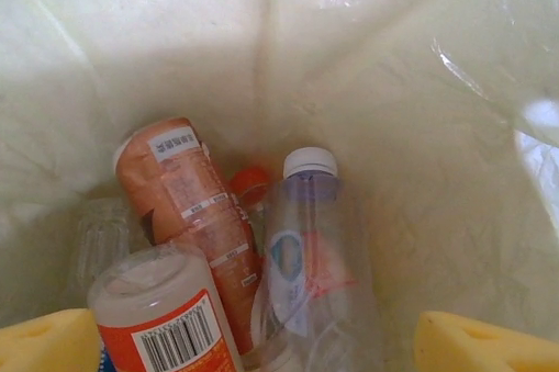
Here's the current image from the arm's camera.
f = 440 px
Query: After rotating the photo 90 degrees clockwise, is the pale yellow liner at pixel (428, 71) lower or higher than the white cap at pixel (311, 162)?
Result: lower
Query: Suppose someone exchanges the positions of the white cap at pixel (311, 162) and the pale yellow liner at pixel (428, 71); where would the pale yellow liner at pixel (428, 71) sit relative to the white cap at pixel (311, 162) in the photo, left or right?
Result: left
